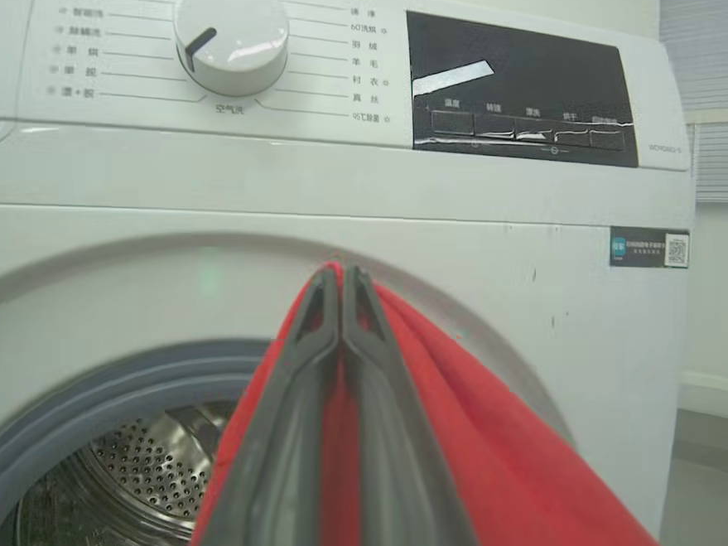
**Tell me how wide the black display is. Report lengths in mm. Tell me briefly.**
Just about 79 millimeters.

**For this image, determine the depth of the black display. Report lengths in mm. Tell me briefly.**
About 239 millimeters.

